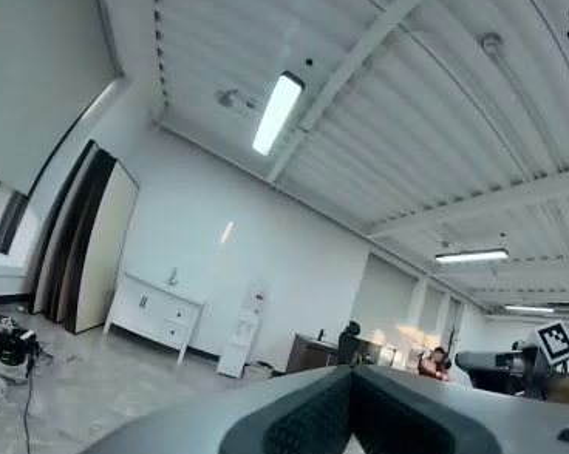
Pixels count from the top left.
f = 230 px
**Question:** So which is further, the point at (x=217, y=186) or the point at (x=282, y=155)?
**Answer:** the point at (x=217, y=186)

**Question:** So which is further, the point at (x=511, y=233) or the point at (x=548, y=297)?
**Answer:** the point at (x=548, y=297)

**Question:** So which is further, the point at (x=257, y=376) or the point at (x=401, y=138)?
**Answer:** the point at (x=257, y=376)

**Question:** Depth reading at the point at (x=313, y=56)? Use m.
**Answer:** ~1.72 meters

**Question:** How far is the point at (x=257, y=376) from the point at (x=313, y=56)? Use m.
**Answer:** ~3.27 meters

